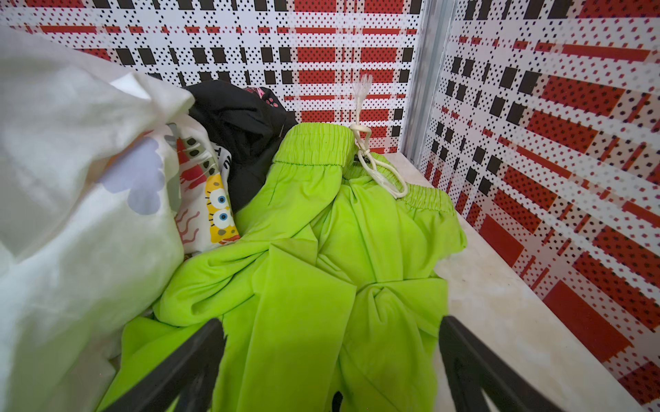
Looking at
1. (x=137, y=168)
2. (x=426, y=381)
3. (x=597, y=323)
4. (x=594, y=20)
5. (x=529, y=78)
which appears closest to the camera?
(x=137, y=168)

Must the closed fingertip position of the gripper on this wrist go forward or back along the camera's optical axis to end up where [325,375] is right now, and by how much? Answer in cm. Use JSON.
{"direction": "forward", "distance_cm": 5.6}

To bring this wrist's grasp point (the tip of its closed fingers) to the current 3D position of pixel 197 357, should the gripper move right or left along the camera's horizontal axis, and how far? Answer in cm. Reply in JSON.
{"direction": "left", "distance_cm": 4.8}

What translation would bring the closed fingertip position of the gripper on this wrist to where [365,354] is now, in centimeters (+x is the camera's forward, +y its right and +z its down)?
(7.2, 2.4, 5.3)

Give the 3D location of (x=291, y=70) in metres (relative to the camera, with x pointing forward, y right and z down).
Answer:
(0.425, -0.077, -0.225)

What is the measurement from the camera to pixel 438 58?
0.417m

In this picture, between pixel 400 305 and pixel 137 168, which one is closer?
pixel 137 168

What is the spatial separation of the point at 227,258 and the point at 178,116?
0.118 meters

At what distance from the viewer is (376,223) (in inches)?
9.59

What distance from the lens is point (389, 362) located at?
167 mm

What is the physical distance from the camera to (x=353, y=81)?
448 millimetres

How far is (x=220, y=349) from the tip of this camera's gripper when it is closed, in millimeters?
47

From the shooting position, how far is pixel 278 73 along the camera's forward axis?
1.387 ft

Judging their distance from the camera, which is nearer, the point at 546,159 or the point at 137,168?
the point at 137,168

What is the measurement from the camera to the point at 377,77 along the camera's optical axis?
1.474ft

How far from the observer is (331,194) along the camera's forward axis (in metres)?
0.248

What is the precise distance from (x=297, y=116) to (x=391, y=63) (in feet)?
0.668

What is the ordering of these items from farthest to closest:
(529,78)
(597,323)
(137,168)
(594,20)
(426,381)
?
(529,78), (597,323), (594,20), (426,381), (137,168)

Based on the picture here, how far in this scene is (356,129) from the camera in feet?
0.895

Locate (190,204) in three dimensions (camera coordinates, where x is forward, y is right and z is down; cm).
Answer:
(21.1, -13.1, 0.3)

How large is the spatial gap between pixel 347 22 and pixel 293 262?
0.398 metres

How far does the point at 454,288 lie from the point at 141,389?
0.254m

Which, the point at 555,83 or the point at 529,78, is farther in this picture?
the point at 529,78

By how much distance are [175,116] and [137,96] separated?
0.041 m

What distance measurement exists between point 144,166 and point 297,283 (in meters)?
0.125

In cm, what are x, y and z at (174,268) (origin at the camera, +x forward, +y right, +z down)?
(18.7, -12.9, 5.1)

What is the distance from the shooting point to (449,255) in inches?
10.77
